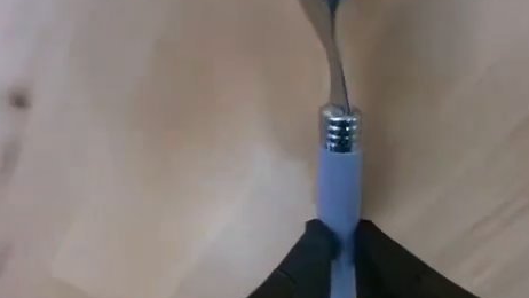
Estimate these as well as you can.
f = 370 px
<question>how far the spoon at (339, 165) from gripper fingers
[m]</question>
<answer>0.029 m</answer>
